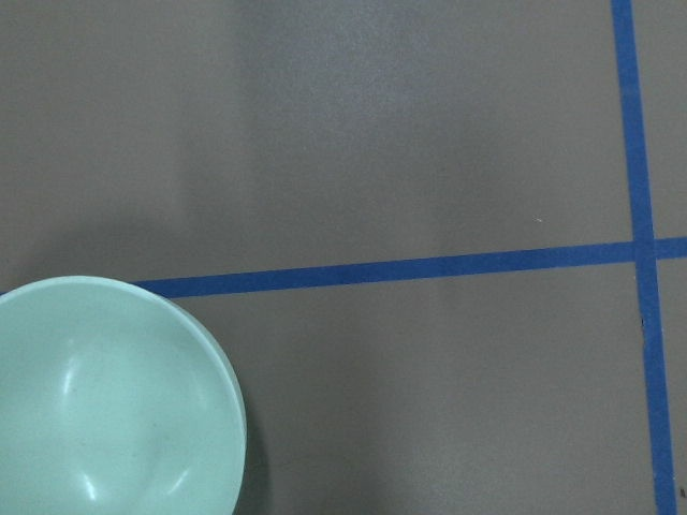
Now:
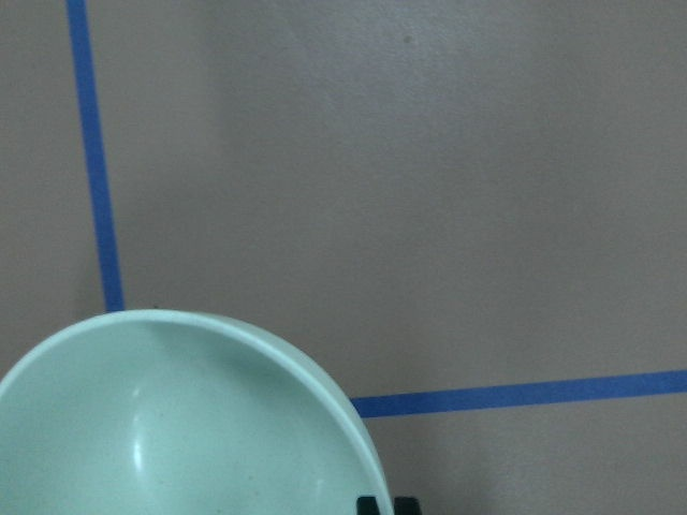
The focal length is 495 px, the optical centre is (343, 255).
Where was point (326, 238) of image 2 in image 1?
[56, 145]
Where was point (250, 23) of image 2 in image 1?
out of view
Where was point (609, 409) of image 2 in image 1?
[291, 298]
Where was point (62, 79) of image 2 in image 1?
out of view
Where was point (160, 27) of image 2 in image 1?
out of view
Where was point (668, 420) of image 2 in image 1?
[341, 308]
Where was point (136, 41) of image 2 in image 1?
out of view
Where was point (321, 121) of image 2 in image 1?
[57, 43]
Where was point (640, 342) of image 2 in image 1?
[318, 240]
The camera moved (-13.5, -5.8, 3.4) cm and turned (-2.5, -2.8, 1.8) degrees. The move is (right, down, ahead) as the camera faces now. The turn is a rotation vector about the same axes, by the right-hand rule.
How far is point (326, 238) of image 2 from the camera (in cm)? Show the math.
Same point in image 1: (56, 145)
Lens distortion: small
Corrected for the turn = (56, 145) rotated by (2.5, 2.8, -1.8) degrees = (81, 134)
Shift in x = 81 − 326 = -245 px
Pixels from centre = 81 − 343 = -262 px
Depth = (focal length × move right − pixels from centre × move ahead) ÷ shift = (495 × (-13.5) − (-262) × 3.4) ÷ (-245) = (-6682.5 − (-890.8)) ÷ (-245) = -5791.7 ÷ (-245) = 23.6 cm
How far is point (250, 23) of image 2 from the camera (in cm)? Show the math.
Same point in image 1: out of view, so can't triangulate
Depth by eye ≈ 23.5 cm
